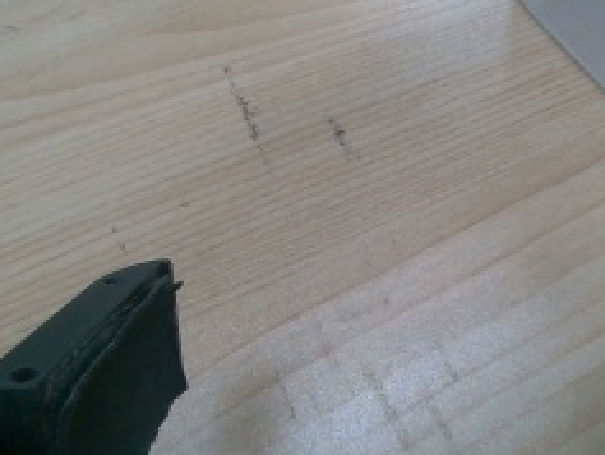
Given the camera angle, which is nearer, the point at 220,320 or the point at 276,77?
the point at 220,320

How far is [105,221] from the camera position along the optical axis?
0.147 m

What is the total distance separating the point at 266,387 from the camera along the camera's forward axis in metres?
0.121

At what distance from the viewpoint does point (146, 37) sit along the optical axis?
0.178 m

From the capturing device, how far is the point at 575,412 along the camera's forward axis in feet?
0.358

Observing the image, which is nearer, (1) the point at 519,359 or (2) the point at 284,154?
(1) the point at 519,359

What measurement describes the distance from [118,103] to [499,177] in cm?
10.9

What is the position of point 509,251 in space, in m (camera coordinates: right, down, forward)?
(0.050, 0.006, 0.128)

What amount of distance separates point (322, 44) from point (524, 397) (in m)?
0.114

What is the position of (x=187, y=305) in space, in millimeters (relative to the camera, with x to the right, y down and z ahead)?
(-27, 19, 133)

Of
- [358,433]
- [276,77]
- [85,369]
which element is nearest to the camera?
[85,369]

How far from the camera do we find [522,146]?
0.465 feet

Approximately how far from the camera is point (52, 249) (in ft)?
0.476

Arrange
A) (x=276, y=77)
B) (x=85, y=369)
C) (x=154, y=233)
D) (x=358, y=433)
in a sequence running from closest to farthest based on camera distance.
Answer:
(x=85, y=369) < (x=358, y=433) < (x=154, y=233) < (x=276, y=77)

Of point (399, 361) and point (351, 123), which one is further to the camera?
point (351, 123)

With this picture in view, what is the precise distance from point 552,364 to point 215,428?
7.4cm

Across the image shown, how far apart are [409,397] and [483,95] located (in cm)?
8.6

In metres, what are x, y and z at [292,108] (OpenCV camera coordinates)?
(-0.002, -0.033, 0.157)

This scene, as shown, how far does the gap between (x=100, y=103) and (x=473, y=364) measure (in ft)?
0.413

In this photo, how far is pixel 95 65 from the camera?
0.573ft

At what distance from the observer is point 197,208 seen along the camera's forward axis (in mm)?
145

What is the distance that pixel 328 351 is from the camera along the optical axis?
12.3 cm
